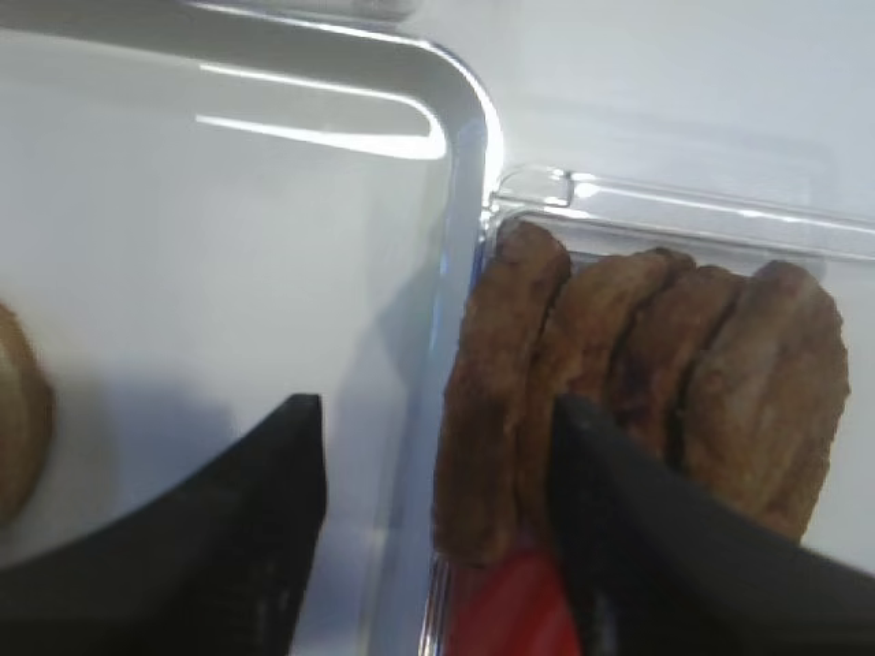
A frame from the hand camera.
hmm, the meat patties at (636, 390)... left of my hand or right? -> right
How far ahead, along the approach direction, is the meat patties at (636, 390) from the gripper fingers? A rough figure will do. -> 4 cm
